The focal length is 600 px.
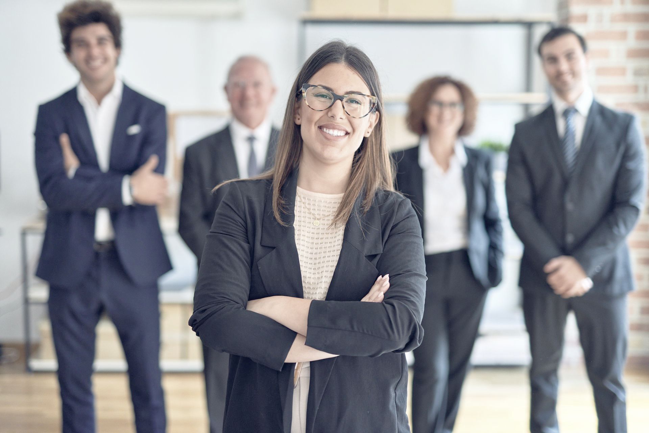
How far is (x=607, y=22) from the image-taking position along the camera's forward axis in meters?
3.84

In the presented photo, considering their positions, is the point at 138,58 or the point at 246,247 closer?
the point at 246,247

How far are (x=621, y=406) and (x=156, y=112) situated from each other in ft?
7.42

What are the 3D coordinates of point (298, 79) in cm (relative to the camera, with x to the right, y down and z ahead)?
(-7, -36, 159)

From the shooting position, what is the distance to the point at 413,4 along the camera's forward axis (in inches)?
157

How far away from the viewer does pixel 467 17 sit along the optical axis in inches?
156

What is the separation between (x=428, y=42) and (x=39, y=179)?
2.91 metres

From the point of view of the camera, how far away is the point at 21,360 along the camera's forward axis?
417cm

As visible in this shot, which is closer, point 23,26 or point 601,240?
point 601,240

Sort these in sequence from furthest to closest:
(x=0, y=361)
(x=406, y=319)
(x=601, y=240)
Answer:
(x=0, y=361), (x=601, y=240), (x=406, y=319)

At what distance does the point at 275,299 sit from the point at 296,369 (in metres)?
0.18

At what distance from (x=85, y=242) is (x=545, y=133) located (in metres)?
1.97

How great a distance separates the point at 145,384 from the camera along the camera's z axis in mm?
2473

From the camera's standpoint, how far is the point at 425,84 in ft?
9.34

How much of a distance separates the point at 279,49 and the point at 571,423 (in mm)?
3022

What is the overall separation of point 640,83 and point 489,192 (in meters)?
1.84

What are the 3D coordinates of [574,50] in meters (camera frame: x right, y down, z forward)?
(1.05, -0.70, 2.54)

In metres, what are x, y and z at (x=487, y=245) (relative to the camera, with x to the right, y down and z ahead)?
(0.74, 0.13, 2.75)

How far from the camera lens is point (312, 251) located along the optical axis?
154 centimetres

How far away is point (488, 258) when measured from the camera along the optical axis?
2744 millimetres

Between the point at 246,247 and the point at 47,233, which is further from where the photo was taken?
the point at 47,233

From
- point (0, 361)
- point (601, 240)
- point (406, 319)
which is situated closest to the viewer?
point (406, 319)

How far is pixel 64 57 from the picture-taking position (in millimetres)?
4223
